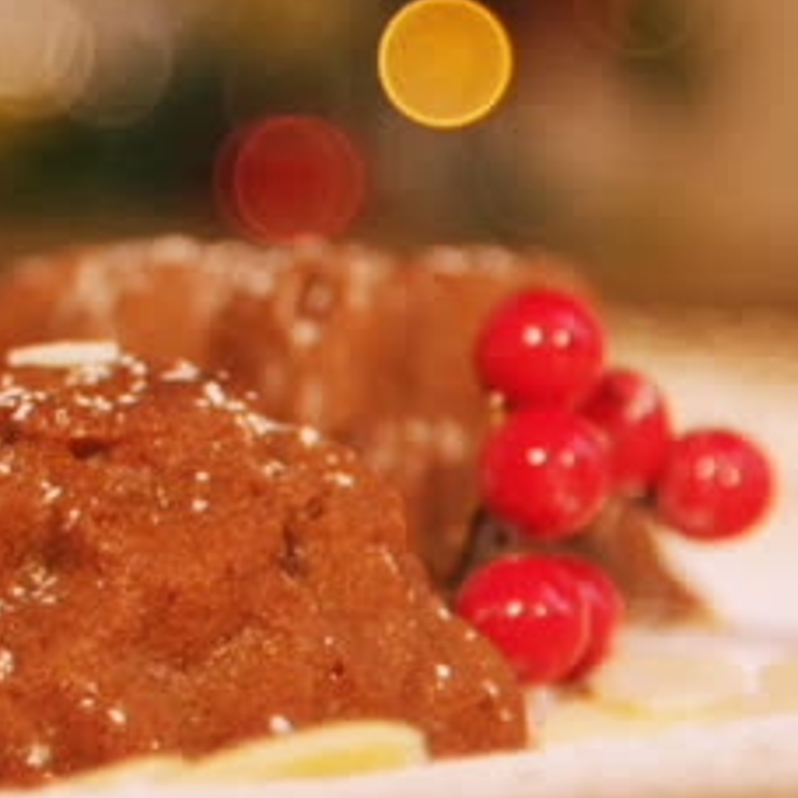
Prompt: Checking: how far is the spot at column 278, row 621 from my camera right now?
Response: About 23.8 cm.

Prompt: What's the depth to the berry cluster?
Response: About 26.4 cm.

Prompt: Tell me the distance from the viewpoint to the red berry at column 526, row 614.
Response: About 25.8 cm.

Prompt: I want to know how far the baked dessert at column 327, row 358 is from the camera.
Response: About 29.2 cm.

Prompt: Distance from the baked dessert at column 327, row 358 to the berry cluster at column 575, row 474?
Response: About 3.7 cm.

Prompt: distance from the spot at column 278, row 621 to the red berry at column 526, row 614?
Response: About 3.0 cm.

Prompt: Find the distance between the spot at column 355, row 323 and the spot at column 453, row 495.
Response: About 2.0 cm.

